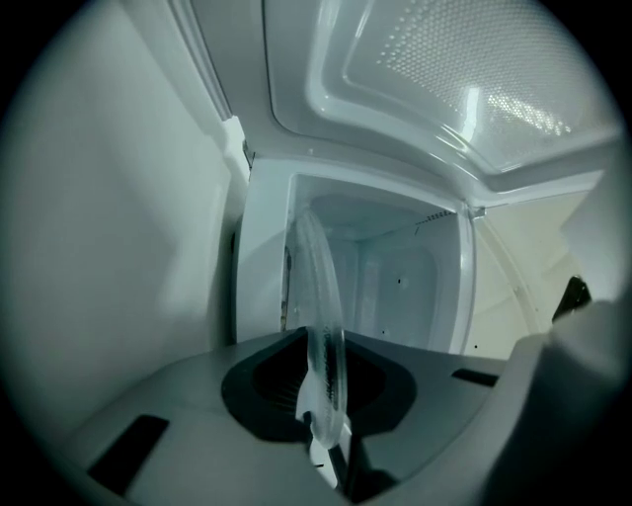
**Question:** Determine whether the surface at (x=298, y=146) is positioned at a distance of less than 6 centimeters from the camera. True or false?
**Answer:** False.

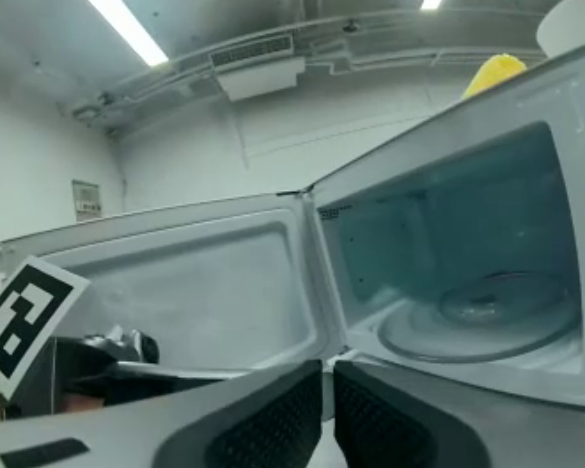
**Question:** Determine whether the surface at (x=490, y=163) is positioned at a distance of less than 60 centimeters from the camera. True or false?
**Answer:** True.

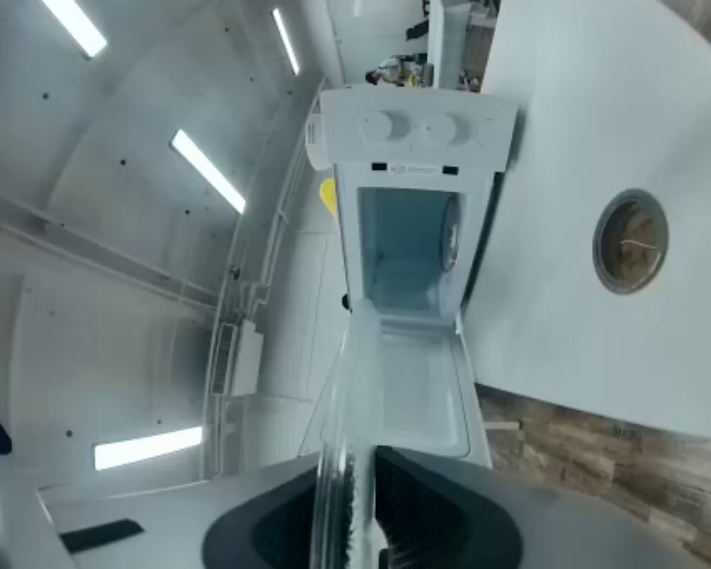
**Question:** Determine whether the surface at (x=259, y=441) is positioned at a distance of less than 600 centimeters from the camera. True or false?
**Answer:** True.

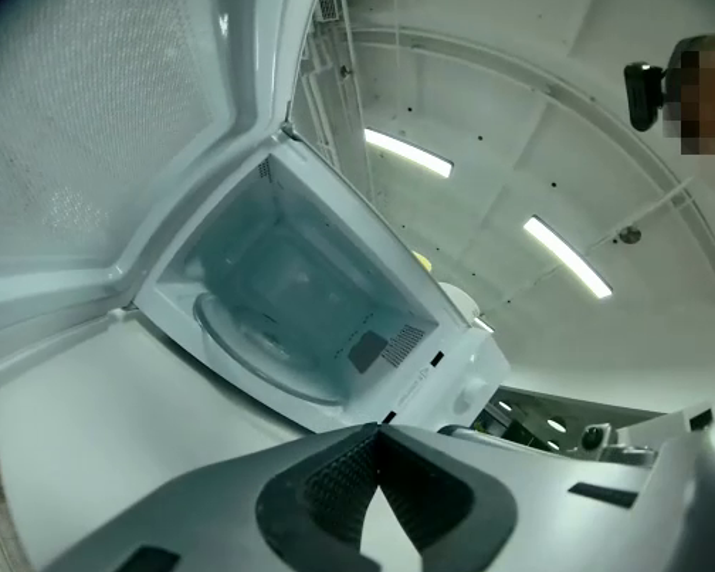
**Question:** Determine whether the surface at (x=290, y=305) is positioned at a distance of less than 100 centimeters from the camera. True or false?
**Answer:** True.

